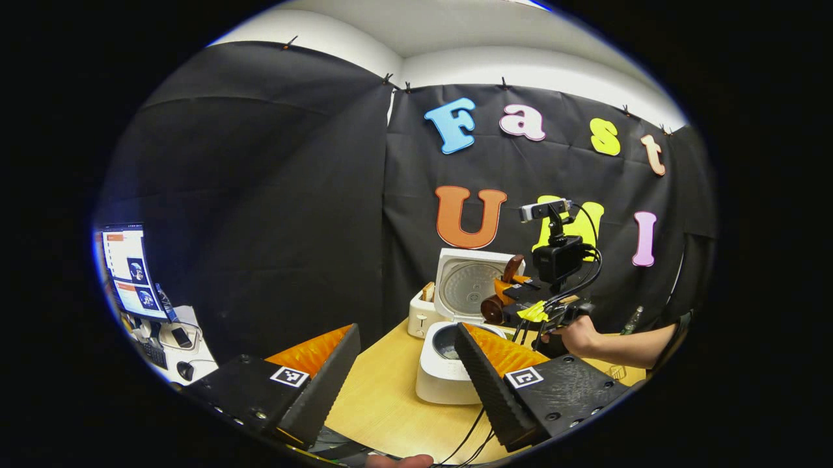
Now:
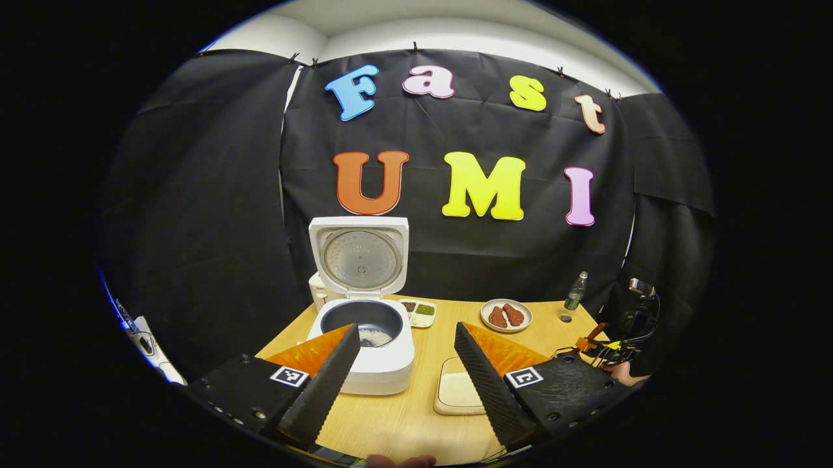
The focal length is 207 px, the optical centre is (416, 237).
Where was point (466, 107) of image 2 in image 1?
[556, 151]
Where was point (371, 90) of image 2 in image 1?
[470, 125]
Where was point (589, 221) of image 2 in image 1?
[650, 262]
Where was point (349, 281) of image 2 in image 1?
[459, 306]
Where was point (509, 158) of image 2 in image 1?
[591, 204]
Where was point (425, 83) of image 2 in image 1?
[520, 124]
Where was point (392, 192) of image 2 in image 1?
[489, 229]
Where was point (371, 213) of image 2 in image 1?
[468, 247]
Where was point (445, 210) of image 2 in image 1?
[534, 249]
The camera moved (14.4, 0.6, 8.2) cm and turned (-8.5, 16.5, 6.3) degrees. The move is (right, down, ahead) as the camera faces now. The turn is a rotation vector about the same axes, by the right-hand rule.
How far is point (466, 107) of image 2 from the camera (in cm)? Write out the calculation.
In image 1: (556, 151)
Lens distortion: too large to triangulate
Depth ≈ 65.4 cm
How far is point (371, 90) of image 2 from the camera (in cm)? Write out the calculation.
In image 1: (470, 125)
Lens distortion: too large to triangulate
Depth ≈ 65.6 cm
